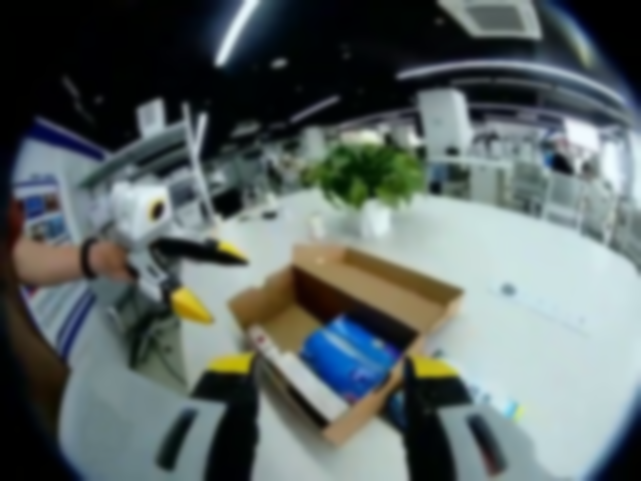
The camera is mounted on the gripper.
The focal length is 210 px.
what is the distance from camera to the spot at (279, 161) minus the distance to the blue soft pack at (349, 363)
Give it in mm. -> 5439 mm
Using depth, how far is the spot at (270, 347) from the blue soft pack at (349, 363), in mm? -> 145 mm
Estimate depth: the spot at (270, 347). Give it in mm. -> 310 mm
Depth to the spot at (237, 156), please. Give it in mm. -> 5387 mm
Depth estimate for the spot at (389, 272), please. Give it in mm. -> 425 mm
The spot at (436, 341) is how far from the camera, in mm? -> 289 mm
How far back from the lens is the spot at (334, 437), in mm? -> 153 mm
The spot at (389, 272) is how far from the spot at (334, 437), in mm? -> 330 mm
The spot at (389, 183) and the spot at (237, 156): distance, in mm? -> 6333 mm
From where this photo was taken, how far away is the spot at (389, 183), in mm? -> 558 mm
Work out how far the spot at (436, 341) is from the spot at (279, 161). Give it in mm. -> 6390 mm
